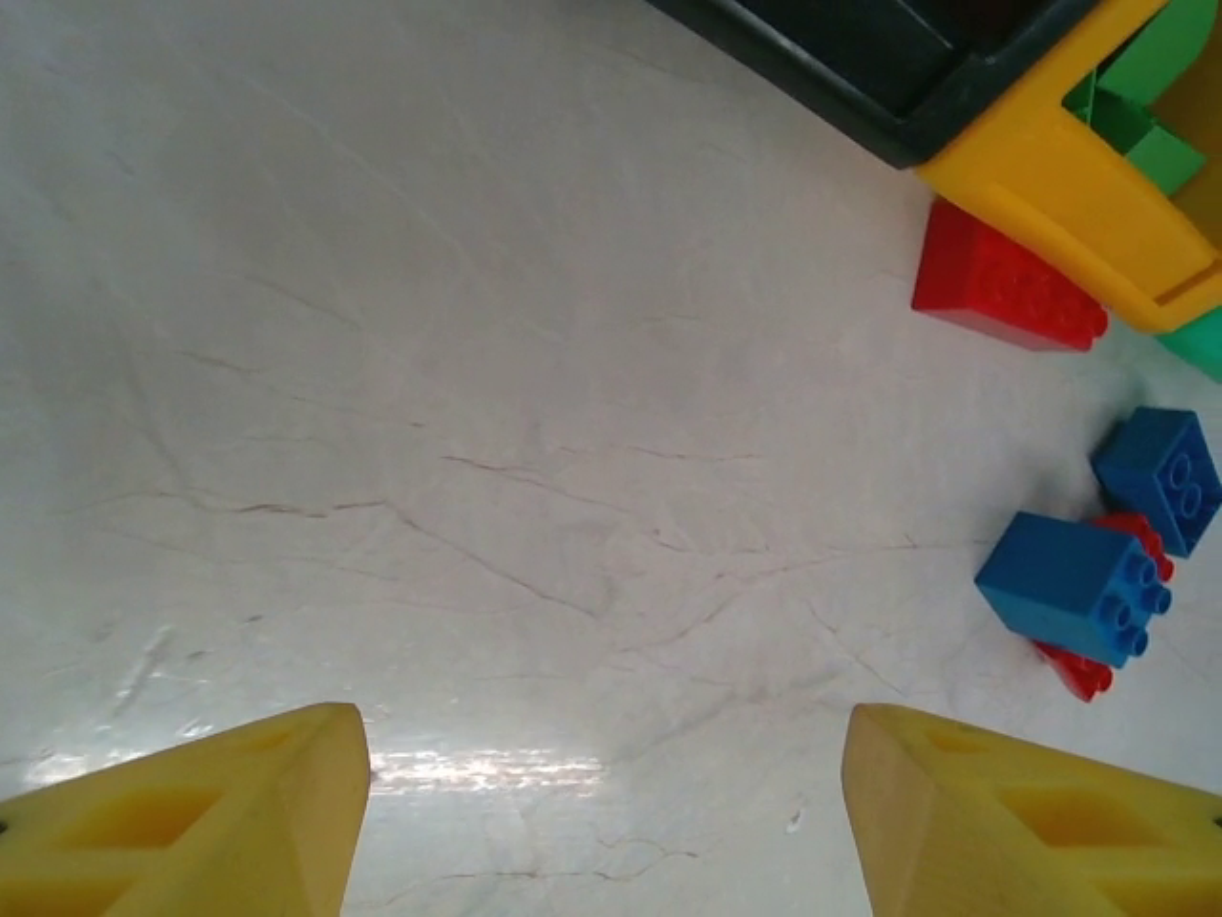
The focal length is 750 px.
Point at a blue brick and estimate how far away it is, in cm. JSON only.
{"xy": [1156, 467], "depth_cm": 25.7}
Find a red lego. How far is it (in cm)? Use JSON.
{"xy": [982, 281], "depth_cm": 20.8}
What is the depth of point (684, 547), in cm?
19.5
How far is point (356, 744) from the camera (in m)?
0.089
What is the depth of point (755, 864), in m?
0.224
